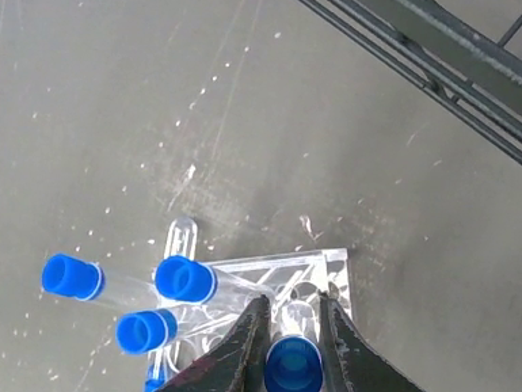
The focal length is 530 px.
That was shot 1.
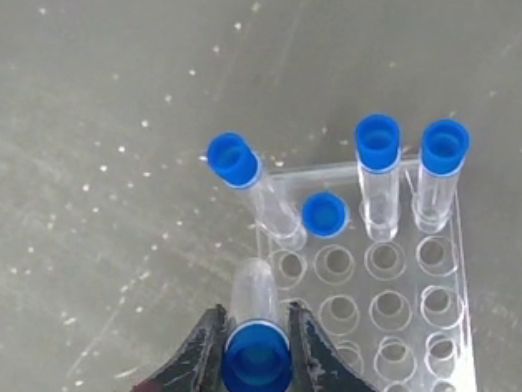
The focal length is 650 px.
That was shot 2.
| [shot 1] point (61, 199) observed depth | 29.1 cm. |
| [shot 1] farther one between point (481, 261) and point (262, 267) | Point (262, 267). |
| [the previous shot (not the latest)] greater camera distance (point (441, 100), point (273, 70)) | Point (273, 70). |
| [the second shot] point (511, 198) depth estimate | 26.2 cm. |
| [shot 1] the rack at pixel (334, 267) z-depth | 22.0 cm. |
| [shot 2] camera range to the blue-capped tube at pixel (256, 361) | 11.9 cm. |
